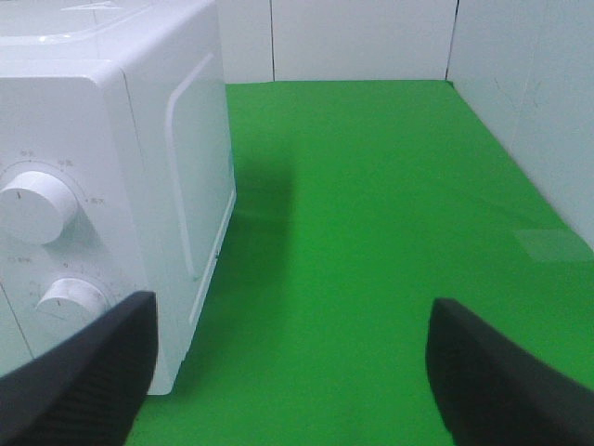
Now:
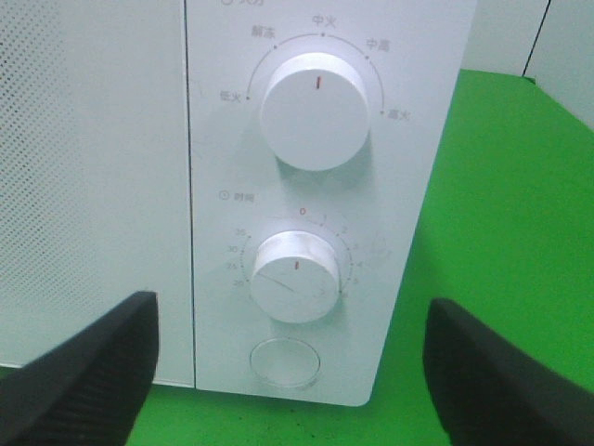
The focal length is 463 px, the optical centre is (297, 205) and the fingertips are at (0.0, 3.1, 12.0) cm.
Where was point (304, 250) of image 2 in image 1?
[64, 292]
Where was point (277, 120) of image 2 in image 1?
[6, 217]
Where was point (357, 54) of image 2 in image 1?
[55, 169]
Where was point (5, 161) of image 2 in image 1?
out of view
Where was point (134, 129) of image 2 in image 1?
out of view
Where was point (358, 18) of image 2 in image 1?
[47, 149]
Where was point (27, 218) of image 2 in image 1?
out of view
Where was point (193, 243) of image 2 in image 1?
[5, 293]
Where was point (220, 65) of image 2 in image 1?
out of view
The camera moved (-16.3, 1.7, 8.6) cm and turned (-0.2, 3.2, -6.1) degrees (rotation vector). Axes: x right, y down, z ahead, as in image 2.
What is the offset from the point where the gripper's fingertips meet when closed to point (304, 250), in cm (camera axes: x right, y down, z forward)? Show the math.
In image 1: (64, 292)
Lens distortion: small
Without the rotation = (64, 292) rotated by (0.2, -3.2, 6.1) degrees = (23, 266)
Parallax in x = 23 - 304 = -281 px
Pixels from centre = 23 - 297 = -274 px
Depth = (focal length * move right - pixels from centre * move ahead) / parallax = (463 * (-16.3) - (-274) * 8.6) / (-281) = (-7546.9 - (-2356.4)) / (-281) = -5190.5 / (-281) = 18.5 cm
Right of the camera = (x - centre x) * depth / focal length = (304 - 297) * 18.5 / 463 = 0.3 cm
Down from the camera = (y - centre y) * depth / focal length = (250 - 205) * 18.5 / 463 = 1.8 cm
Offset = (right, down, depth) - fingertips = (0.3, 1.8, 18.5) - (0.0, 3.1, 12.0) = (0.3, -1.3, 6.5) cm
Between the fingers? no
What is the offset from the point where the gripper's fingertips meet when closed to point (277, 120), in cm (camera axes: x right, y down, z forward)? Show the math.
In image 1: (6, 217)
Lens distortion: small
Without the rotation = (6, 217) rotated by (0.2, -3.2, 6.1) degrees = (-31, 182)
Parallax in x = -31 - 277 = -308 px
Pixels from centre = -31 - 297 = -328 px
Depth = (focal length * move right - pixels from centre * move ahead) / parallax = (463 * (-16.3) - (-328) * 8.6) / (-308) = (-7546.9 - (-2820.8)) / (-308) = -4726.1 / (-308) = 15.3 cm
Right of the camera = (x - centre x) * depth / focal length = (277 - 297) * 15.3 / 463 = -0.7 cm
Down from the camera = (y - centre y) * depth / focal length = (120 - 205) * 15.3 / 463 = -2.8 cm
Offset = (right, down, depth) - fingertips = (-0.7, -2.8, 15.3) - (0.0, 3.1, 12.0) = (-0.7, -5.9, 3.3) cm
Between the fingers? no
